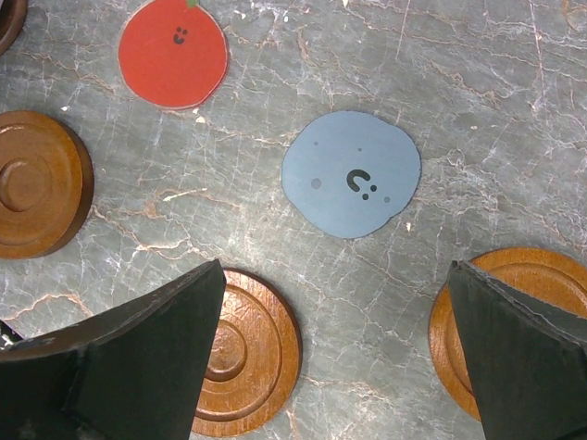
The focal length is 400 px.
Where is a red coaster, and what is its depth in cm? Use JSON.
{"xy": [172, 55], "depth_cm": 28.6}
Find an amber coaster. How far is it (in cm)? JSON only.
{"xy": [252, 372], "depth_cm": 25.9}
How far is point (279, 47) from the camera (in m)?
0.275
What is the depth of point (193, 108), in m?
0.282
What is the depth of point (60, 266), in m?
0.293
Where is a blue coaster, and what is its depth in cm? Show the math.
Location: (350, 170)
Opposite edges: (305, 217), (395, 127)
Apparent size = sqrt((395 - 305)^2 + (217 - 127)^2) = 127 px
Actual size ≈ 8.3 cm
Distance from the camera = focal length * actual size / apparent size = 400 * 8.3 / 127 = 26.1 cm
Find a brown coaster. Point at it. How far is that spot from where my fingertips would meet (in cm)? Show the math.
Where the fingertips would meet: at (334, 268), depth ≈ 15.0 cm
Brown coaster: at (22, 170), depth ≈ 29.4 cm
Ahead = object depth - fingertip depth = 29.4 - 15.0 = 14.4 cm
Right of the fingertips ≈ -23.3 cm
Down from the fingertips ≈ -5.6 cm
Straight-line distance = sqrt(ahead^2 + right^2 + down^2) = sqrt(14.4^2 + (-23.3)^2 + (-5.6)^2) = 28.0 cm
